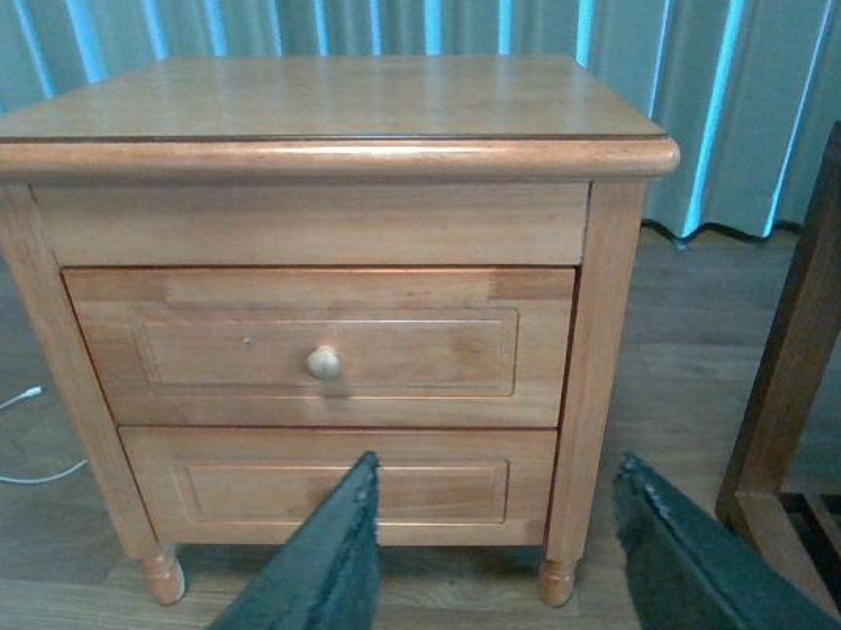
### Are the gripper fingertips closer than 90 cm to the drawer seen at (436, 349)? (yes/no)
yes

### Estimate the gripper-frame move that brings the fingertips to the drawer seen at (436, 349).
left by 0.8 cm, down by 18.9 cm, forward by 33.6 cm

